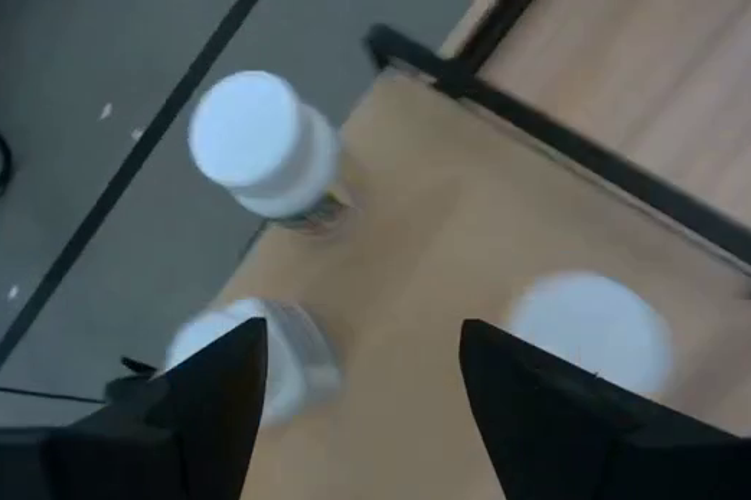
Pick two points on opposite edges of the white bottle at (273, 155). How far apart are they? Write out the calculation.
True size ≈ 8.0 cm
Edges: (207, 92), (342, 220)
Size in pixels = √((342 - 207)² + (220 - 92)²) = 186 px
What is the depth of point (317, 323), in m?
0.244
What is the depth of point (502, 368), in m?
0.086
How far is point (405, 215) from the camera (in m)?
0.237
